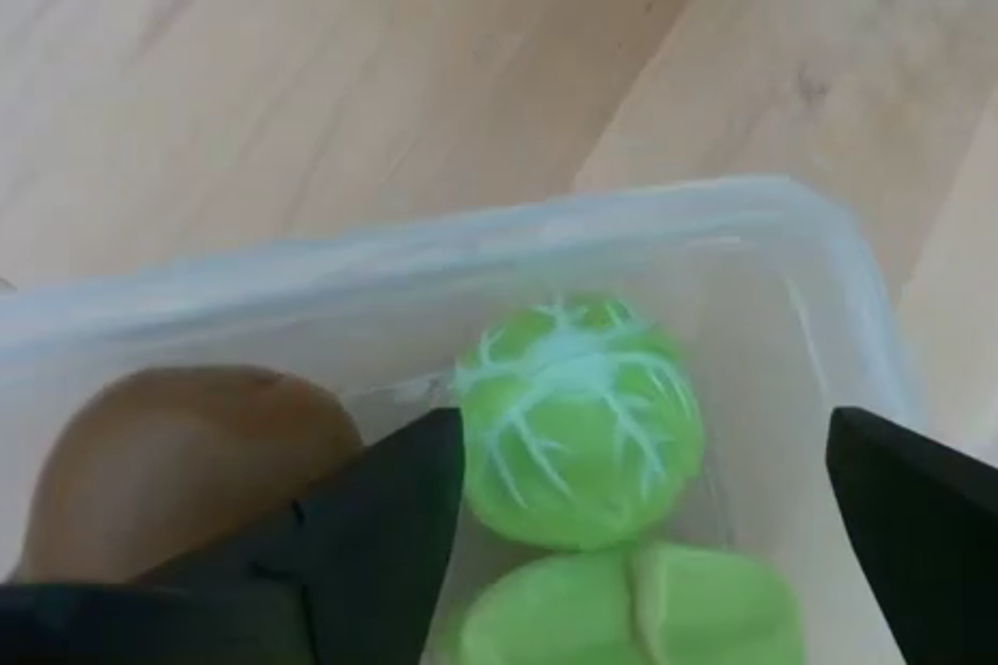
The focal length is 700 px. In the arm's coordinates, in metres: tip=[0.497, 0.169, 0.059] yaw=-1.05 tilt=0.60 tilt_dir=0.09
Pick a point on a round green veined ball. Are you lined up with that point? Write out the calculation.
Round green veined ball: at (580, 423)
Where the gripper would land if lowered straight down: (628, 447)
Offset right in the picture ~ -0.008 m
Offset up in the picture ~ 0.004 m
Picture right, in the arm's axes = (cos(yaw), sin(yaw)) = (cos(-1.05), sin(-1.05)) = (0.498, -0.867)
Picture up, in the arm's axes = (-sin(yaw), cos(yaw)) = (0.867, 0.498)
Move = offset right * picture right + offset up * picture up = -0.008 * (0.498, -0.867) + 0.004 * (0.867, 0.498) = (-0.001, 0.009) m
New position = tip + move = (0.497, 0.169) + (-0.001, 0.009) = (0.496, 0.178) m
Length of the move = sqrt((-0.001)**2 + 0.009**2) = 0.009 m
Lined up (within 0.02 m)? 0.009 < 0.02, so yes
